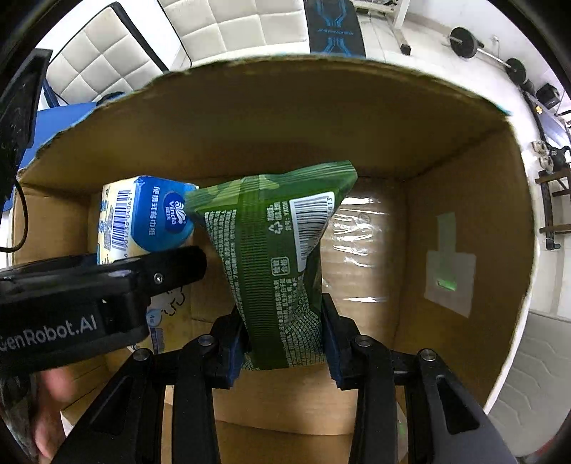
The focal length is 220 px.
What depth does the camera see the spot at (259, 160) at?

Approx. 13.4cm

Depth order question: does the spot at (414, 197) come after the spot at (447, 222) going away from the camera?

Yes

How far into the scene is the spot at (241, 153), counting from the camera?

Approx. 12.2cm

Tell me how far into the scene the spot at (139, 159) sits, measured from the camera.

Approx. 11.4cm

